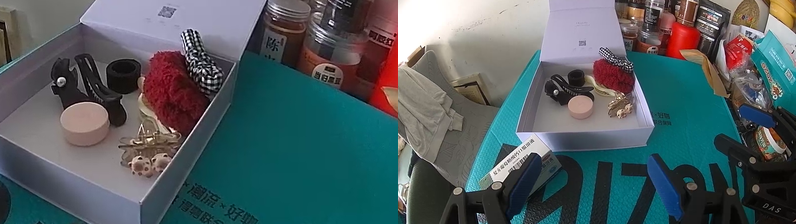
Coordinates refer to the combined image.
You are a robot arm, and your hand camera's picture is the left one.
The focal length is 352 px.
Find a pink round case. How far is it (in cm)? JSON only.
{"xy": [85, 125], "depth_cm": 34.4}
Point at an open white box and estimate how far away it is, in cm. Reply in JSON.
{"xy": [57, 176], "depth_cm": 26.4}
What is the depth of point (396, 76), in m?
0.380
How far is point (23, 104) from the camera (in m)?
0.393
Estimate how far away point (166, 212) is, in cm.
30.5
